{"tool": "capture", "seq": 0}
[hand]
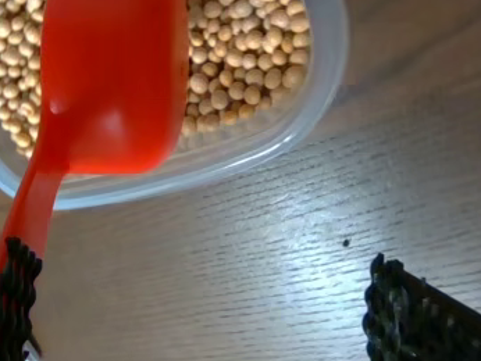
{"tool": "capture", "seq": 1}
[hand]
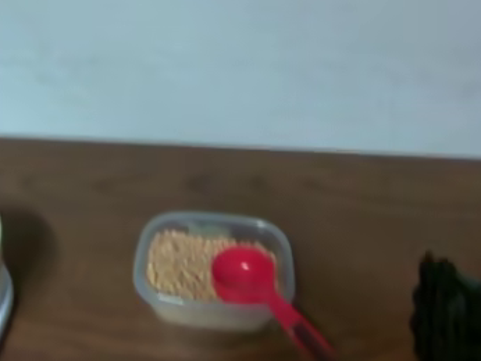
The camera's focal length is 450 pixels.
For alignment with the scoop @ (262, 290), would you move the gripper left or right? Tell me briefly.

Right!

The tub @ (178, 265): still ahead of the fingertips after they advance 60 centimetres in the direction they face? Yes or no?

No

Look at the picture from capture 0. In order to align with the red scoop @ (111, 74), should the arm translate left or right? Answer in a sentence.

I'm going with left.

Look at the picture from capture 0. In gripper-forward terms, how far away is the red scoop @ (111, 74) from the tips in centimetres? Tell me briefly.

5.4 centimetres more.

